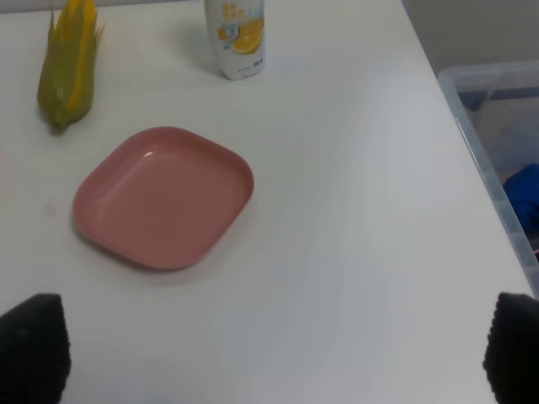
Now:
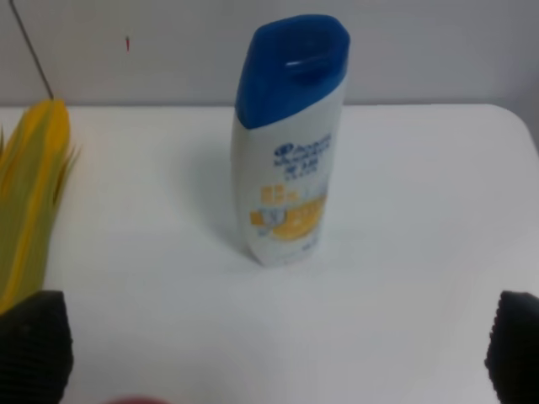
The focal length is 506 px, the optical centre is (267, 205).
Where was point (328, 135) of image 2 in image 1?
out of view
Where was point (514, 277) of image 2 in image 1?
[408, 78]
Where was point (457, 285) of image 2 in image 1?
[372, 84]
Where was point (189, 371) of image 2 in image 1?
[204, 127]
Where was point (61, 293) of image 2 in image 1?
on the gripper
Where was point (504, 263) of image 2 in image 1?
[402, 72]
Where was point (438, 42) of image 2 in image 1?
out of view
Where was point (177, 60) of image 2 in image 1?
out of view
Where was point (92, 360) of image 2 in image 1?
[145, 123]
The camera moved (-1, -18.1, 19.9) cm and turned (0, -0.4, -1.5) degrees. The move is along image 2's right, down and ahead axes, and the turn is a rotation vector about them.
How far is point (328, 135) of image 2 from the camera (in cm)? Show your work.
Match in image 1: out of view, so can't triangulate
Estimated depth ≈ 25.5 cm
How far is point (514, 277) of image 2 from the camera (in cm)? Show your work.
Match in image 1: (408, 78)
Lens distortion: small
Without the rotation = (408, 78) rotated by (0, 0.4, 1.5) degrees = (415, 82)
Disparity in y = 82 - 277 = -195 px
Pixels from centre = 82 - 205 = -123 px
Depth = (focal length × move down - pixels from centre × move ahead) / disparity = (506 × (-18.1) - (-123) × 19.9) / (-195) = (-9158.6 - (-2447.7)) / (-195) = -6710.9 / (-195) = 34.4 cm
